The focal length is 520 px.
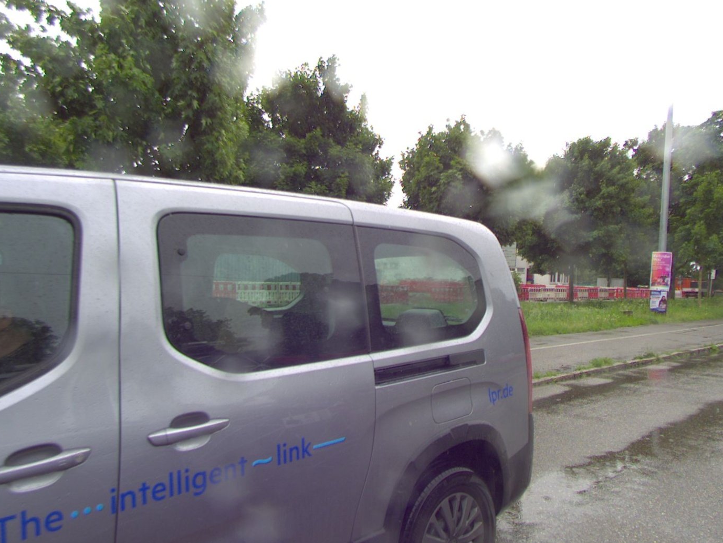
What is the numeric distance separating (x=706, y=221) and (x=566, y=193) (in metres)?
7.81

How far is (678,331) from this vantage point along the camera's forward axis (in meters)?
16.2

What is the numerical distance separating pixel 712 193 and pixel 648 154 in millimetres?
21123

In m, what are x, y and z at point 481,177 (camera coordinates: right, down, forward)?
(3.09, -2.34, 13.55)

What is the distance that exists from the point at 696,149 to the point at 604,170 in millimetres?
7734

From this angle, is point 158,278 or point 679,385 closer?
point 158,278

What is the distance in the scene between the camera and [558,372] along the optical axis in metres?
8.58

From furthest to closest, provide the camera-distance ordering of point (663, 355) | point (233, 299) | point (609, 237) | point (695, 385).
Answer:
point (609, 237) → point (663, 355) → point (695, 385) → point (233, 299)

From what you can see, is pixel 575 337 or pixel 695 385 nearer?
pixel 695 385

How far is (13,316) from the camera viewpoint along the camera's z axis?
4.13ft

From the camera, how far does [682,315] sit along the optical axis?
22.5m

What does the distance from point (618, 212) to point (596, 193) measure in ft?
6.39

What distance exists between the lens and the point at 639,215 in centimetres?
3141

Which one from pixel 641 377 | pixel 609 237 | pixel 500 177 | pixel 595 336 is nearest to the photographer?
pixel 641 377

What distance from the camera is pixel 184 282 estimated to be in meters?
1.58

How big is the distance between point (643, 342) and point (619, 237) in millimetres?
18701

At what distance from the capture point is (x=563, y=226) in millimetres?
30312

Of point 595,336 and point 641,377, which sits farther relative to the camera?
point 595,336

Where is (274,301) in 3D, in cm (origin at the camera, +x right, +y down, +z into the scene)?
(-35, 12, 208)

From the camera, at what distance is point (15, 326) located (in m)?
1.49

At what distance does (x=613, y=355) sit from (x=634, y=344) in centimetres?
244

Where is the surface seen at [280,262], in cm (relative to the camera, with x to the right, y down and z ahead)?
(-28, -3, 180)

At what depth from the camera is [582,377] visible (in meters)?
8.71
